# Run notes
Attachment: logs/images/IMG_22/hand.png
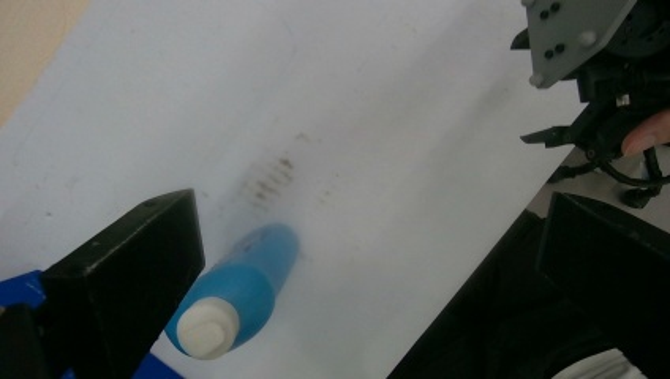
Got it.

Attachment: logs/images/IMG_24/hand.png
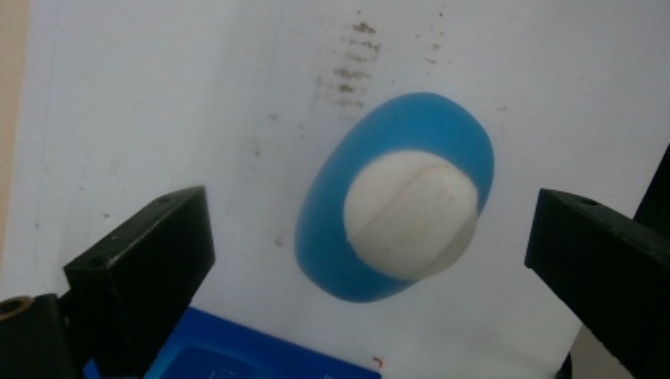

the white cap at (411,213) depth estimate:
7.6 cm
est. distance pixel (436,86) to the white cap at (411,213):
20.7 cm
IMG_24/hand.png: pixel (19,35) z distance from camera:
27.8 cm
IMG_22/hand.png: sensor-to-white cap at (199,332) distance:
18.2 cm
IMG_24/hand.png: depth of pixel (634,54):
24.1 cm
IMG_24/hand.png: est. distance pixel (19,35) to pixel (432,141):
35.6 cm
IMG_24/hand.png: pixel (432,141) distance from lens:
9.6 cm
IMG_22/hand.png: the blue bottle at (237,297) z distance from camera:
20.6 cm
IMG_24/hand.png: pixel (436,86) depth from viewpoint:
25.6 cm
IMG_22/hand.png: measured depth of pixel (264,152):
37.1 cm
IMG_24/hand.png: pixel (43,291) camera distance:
31.6 cm
